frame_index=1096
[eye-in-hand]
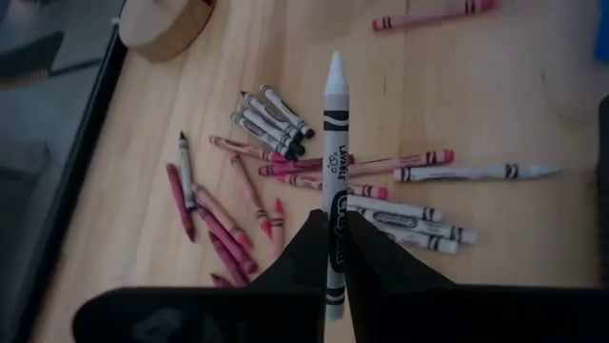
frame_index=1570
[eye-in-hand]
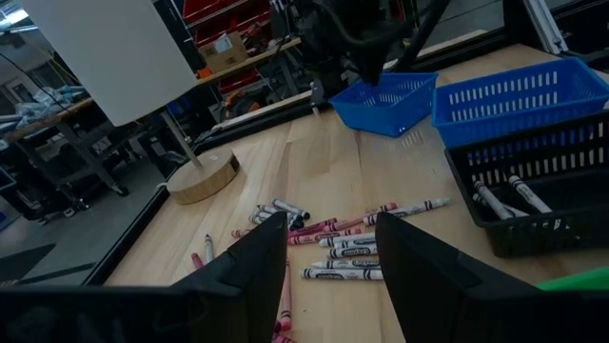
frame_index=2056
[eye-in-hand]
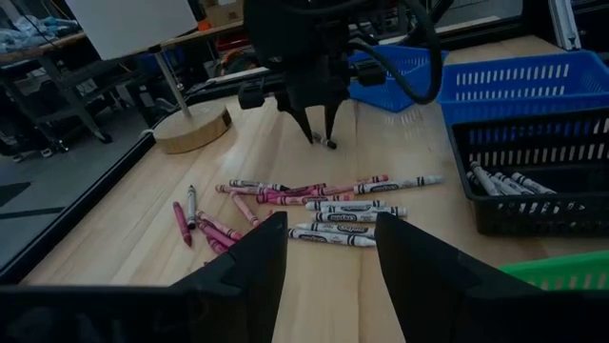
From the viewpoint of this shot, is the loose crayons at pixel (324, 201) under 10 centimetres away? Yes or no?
no
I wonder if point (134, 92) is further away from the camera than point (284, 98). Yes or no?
yes
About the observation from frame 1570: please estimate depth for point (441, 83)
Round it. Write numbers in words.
fifty-six centimetres
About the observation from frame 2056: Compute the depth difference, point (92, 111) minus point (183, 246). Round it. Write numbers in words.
three hundred four centimetres
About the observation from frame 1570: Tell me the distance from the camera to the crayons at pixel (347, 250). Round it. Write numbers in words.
thirty-one centimetres
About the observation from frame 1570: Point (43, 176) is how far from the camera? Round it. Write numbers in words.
three hundred six centimetres
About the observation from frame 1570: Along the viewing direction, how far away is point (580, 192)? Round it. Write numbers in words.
twenty-seven centimetres
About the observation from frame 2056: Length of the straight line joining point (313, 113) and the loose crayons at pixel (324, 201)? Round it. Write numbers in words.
twenty-four centimetres
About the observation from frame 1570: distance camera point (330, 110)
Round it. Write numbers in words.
sixty-seven centimetres
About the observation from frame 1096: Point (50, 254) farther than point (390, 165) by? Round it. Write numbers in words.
fourteen centimetres
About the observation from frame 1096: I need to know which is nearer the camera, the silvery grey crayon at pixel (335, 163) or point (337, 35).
the silvery grey crayon at pixel (335, 163)
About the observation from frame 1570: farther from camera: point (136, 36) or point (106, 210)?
point (106, 210)
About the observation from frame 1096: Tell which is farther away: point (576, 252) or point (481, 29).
point (481, 29)
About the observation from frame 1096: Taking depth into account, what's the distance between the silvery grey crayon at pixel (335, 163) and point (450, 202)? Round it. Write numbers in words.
thirteen centimetres
